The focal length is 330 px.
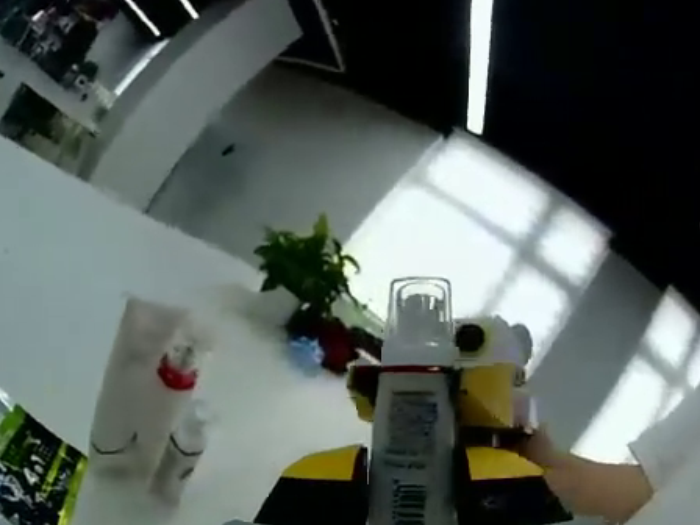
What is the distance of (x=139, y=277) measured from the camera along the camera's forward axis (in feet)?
2.08

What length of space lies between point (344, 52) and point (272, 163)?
4.345 ft

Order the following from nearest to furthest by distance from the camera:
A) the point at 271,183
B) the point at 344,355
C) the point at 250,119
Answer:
1. the point at 344,355
2. the point at 271,183
3. the point at 250,119

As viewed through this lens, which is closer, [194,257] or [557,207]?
[194,257]

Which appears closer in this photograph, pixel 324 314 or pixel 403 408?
pixel 403 408

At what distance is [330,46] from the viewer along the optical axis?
274.8 cm

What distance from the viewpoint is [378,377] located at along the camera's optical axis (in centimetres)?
10.8

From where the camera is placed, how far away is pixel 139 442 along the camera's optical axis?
0.23 meters

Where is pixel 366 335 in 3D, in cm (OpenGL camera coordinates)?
(7.8, -35.4, -159.1)

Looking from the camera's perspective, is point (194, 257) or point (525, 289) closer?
point (194, 257)

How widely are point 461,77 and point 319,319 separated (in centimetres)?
248.8

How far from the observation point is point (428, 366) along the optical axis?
104 mm

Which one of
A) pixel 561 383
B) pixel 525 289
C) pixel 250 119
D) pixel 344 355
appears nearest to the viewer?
pixel 344 355

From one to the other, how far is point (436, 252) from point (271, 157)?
1.76m

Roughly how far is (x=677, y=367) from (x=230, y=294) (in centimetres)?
305.7

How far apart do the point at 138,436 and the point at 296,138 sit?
305.4 centimetres

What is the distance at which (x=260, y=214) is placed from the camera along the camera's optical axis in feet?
9.24

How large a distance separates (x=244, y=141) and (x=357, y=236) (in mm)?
1626

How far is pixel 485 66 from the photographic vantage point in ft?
5.45

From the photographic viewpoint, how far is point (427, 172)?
2.60 metres

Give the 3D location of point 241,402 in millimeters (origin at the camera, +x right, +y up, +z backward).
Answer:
(-194, -230, -510)

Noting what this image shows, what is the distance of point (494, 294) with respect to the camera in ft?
7.26

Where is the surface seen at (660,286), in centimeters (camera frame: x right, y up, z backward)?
(247.0, -9.5, -178.9)
